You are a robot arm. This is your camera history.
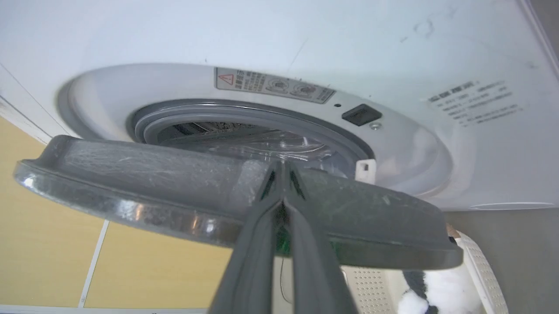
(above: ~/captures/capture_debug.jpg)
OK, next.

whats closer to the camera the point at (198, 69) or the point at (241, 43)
The point at (241, 43)

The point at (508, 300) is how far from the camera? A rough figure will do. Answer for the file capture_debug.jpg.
Roughly 37 cm

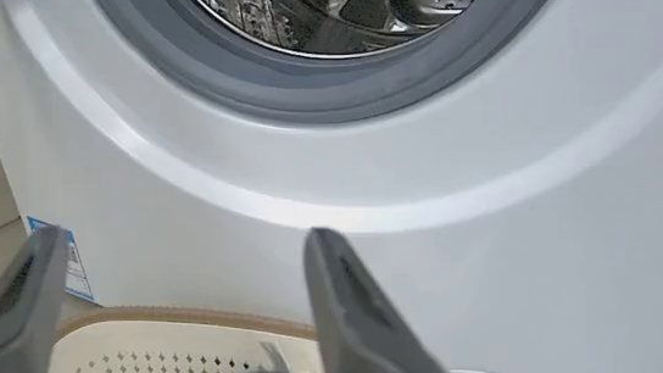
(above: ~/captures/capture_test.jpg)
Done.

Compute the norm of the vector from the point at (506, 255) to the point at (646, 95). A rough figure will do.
Roughly 12 cm

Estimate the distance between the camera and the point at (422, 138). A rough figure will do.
Roughly 41 cm

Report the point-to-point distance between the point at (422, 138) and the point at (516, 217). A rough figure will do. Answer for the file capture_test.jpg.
Roughly 7 cm

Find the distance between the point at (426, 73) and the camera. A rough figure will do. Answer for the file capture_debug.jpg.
Roughly 9 cm

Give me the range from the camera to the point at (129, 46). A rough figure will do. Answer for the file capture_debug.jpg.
Roughly 10 cm

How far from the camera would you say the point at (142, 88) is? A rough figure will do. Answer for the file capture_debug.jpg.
Roughly 17 cm

